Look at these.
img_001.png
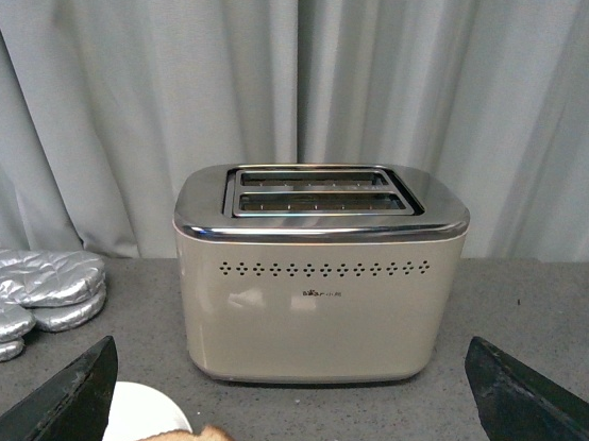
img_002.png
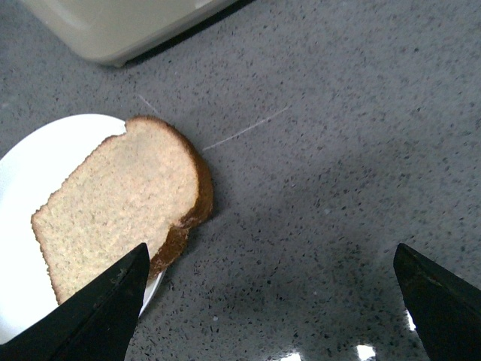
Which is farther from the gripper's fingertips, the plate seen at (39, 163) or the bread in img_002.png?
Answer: The plate
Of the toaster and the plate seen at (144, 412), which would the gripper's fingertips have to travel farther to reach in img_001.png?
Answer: The plate
